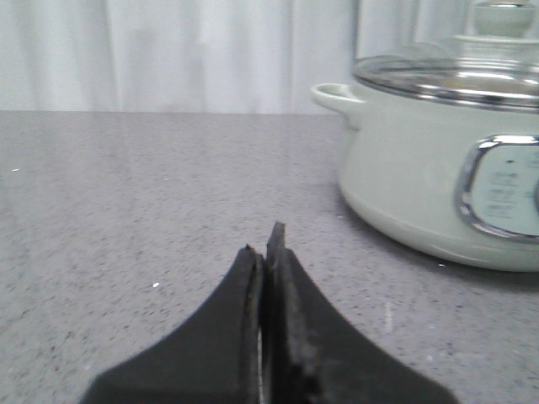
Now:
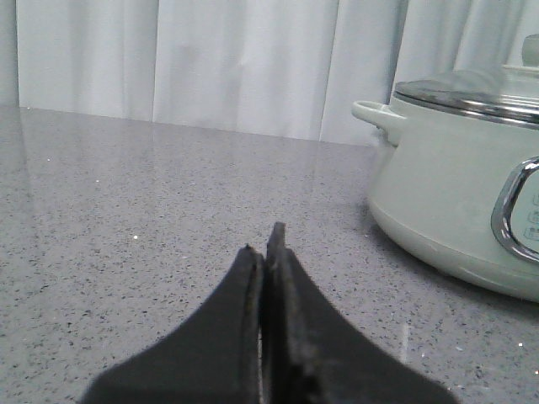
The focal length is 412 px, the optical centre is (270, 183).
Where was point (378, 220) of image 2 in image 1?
[350, 203]
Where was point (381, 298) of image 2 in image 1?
[356, 283]
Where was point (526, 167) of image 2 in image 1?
[481, 146]
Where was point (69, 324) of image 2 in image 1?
[54, 352]
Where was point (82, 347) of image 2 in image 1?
[69, 375]
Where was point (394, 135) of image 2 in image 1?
[355, 119]
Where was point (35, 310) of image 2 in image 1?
[19, 341]
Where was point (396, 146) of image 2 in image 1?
[358, 130]
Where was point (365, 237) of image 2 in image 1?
[339, 219]
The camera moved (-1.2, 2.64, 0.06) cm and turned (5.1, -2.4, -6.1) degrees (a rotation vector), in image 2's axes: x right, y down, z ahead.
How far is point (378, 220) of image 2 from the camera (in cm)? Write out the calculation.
Same point in image 1: (350, 203)
Lens distortion: small
Corrected for the turn = (350, 203) rotated by (-5.1, 2.4, 6.1) degrees = (364, 250)
Disparity in y = 250 - 220 = 30 px
Pixels from centre = 250 - 183 = 67 px
Depth = (focal length * move down - pixels from centre * move ahead) / disparity = (412 * 2.64 - 67 * 0.06) / 30 = (1087.68 - 4.02) / 30 = 1083.66 / 30 = 36.1 cm
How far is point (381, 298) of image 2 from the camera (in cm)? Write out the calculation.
Same point in image 1: (356, 283)
Lens distortion: small
Corrected for the turn = (356, 283) rotated by (-5.1, 2.4, 6.1) degrees = (363, 334)
Disparity in y = 334 - 298 = 36 px
Pixels from centre = 334 - 183 = 151 px
Depth = (focal length * move down - pixels from centre * move ahead) / disparity = (412 * 2.64 - 151 * 0.06) / 36 = (1087.68 - 9.06) / 36 = 1078.62 / 36 = 30.0 cm
